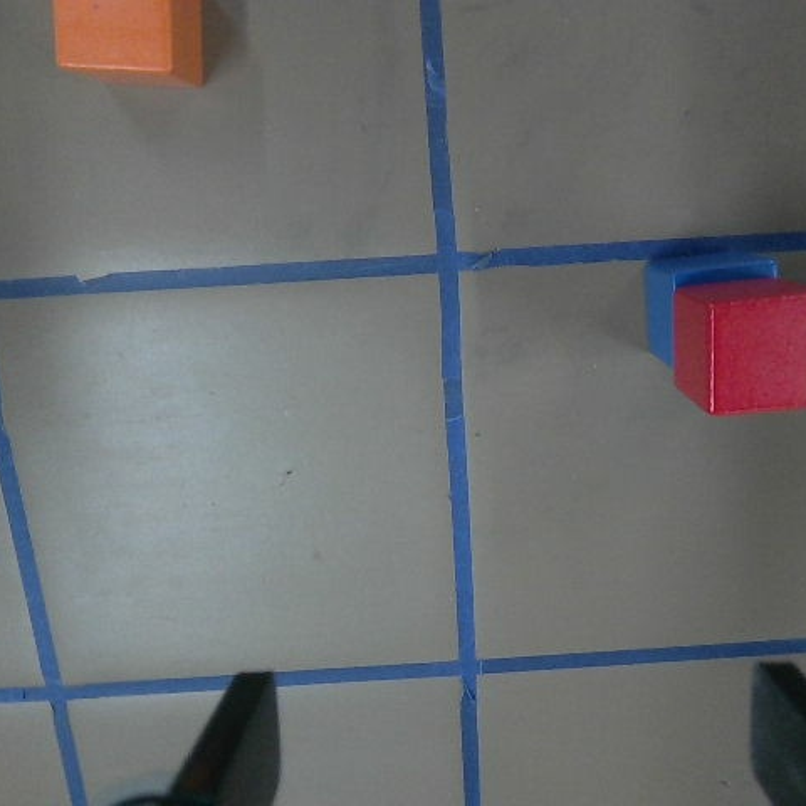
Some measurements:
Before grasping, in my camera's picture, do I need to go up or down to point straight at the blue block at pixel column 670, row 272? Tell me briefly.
Up, in its own frame.
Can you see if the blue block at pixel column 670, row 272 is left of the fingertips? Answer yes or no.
no
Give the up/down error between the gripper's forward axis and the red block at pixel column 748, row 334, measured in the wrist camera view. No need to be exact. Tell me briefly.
Target offset 71 mm up.
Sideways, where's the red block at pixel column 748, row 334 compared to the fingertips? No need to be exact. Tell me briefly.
Probably 110 mm right.
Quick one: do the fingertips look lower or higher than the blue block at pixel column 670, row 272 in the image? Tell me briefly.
The fingertips are lower in the image.
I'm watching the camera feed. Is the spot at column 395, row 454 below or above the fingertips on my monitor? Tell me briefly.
In the photo, the spot at column 395, row 454 is above the fingertips.
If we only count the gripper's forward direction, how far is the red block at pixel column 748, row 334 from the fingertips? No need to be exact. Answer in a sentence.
The red block at pixel column 748, row 334 is 169 mm ahead.
